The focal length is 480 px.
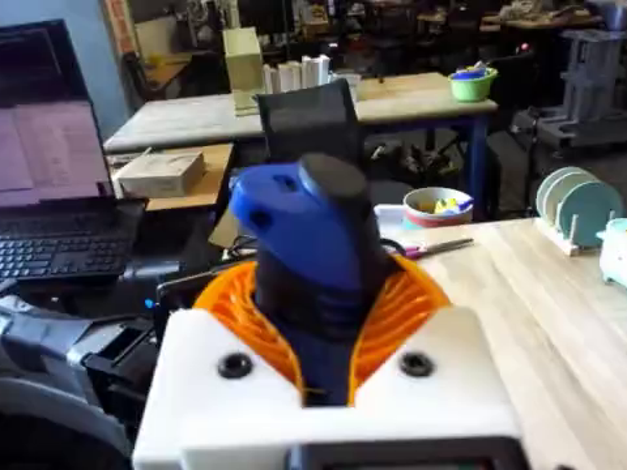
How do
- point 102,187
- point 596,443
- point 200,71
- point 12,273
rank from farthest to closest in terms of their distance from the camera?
point 200,71 → point 102,187 → point 12,273 → point 596,443

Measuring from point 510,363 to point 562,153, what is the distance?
145.75 inches

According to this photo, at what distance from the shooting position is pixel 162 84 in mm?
3854

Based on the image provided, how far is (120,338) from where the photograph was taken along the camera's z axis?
1.454ft

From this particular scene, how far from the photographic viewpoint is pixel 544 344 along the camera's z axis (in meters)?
0.683

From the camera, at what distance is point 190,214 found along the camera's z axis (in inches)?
62.17

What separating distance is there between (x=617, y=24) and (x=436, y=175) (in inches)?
82.49

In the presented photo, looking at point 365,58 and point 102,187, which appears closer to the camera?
point 102,187

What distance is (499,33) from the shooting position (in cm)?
439.3

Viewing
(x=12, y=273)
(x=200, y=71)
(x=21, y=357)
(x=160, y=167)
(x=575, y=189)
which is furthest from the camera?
(x=200, y=71)

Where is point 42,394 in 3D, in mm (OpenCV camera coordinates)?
(-280, 165, 498)

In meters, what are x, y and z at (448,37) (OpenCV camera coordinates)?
(1.337, -1.962, 4.687)

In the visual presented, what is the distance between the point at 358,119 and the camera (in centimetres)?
242.7

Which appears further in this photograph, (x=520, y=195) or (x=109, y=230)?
(x=520, y=195)

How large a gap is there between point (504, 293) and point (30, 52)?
1.332m

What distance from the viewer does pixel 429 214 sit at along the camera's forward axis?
3.484ft

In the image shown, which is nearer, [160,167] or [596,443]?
[596,443]

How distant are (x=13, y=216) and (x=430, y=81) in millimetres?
2663

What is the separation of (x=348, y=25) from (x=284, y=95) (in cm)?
296.1

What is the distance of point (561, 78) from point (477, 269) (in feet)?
13.327

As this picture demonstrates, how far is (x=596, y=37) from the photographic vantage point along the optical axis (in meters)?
3.567

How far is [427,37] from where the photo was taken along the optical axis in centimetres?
478.6

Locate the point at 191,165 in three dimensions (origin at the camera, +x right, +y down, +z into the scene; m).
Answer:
(-0.439, -0.252, 1.721)
